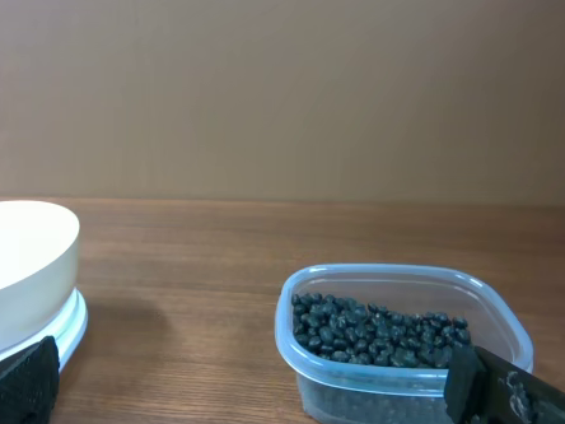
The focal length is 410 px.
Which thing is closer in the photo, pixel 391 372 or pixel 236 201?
pixel 391 372

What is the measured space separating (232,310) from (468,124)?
417 mm

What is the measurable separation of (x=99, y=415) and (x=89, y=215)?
14.10 inches

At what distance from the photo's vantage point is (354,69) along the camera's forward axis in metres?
0.558

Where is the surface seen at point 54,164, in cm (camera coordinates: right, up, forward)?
(-36.4, 7.5, 63.5)

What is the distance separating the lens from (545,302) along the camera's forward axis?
16.52 inches

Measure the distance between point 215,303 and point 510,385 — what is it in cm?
35.5

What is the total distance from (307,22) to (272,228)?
27.2cm

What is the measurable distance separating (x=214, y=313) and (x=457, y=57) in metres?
0.445

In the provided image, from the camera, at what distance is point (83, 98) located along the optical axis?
1.930ft

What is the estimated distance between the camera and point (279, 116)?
23.18 inches

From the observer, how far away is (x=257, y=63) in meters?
0.559

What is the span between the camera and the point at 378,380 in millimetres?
240

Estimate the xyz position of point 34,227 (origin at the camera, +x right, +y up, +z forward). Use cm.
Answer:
(-23.4, -1.4, 37.4)

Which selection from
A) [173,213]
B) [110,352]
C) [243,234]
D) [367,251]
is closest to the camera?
[110,352]

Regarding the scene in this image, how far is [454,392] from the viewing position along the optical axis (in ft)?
0.321

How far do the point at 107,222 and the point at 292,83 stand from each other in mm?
322

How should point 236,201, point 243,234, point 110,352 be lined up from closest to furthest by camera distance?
point 110,352, point 243,234, point 236,201

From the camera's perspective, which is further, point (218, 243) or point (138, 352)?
point (218, 243)

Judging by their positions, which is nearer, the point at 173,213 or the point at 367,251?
the point at 367,251

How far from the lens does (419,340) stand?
30.5 cm

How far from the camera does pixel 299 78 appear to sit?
1.854 feet

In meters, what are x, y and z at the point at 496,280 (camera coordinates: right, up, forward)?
(0.228, -0.073, 0.452)
